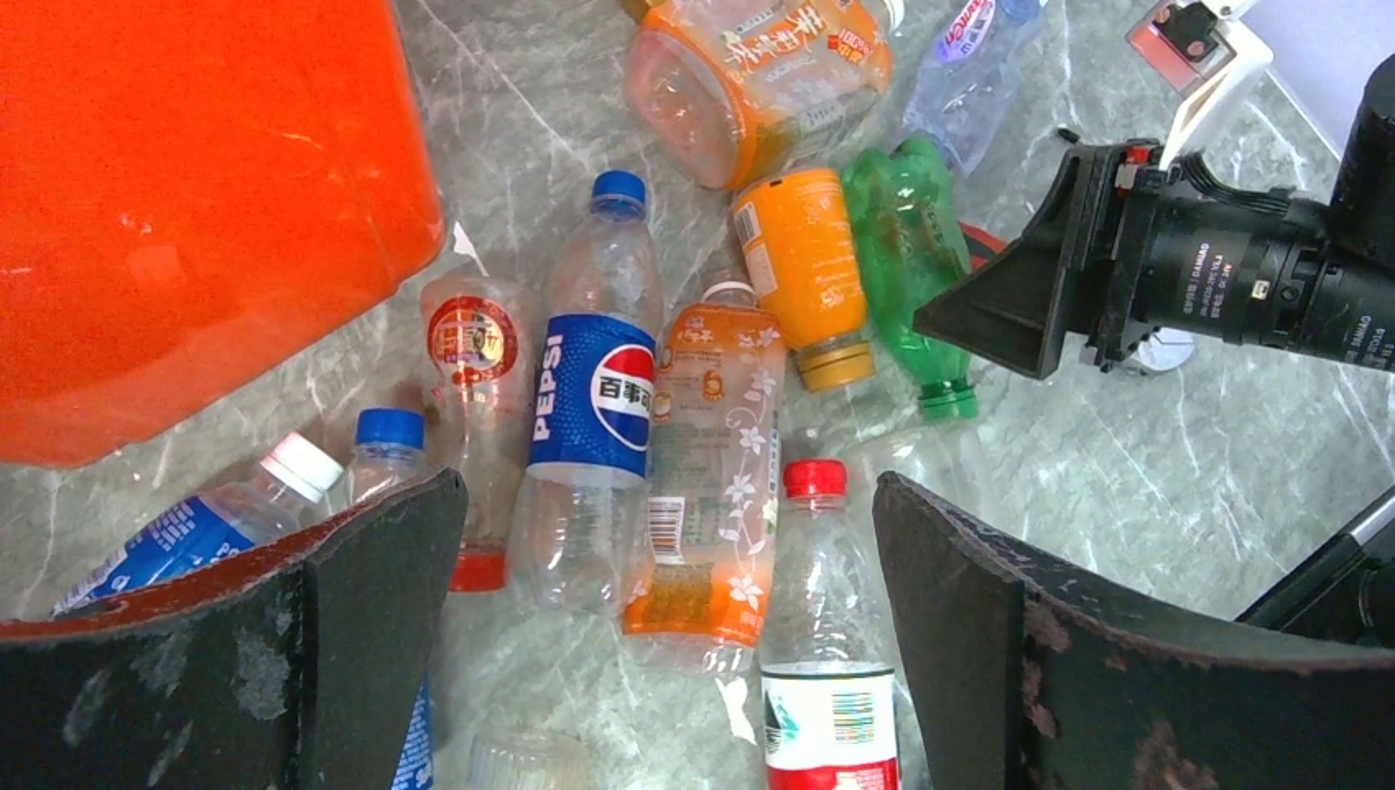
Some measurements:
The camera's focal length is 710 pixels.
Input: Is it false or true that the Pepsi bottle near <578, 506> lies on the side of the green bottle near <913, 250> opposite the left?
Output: False
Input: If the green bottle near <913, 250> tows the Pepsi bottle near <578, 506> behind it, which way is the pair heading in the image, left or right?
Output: Right
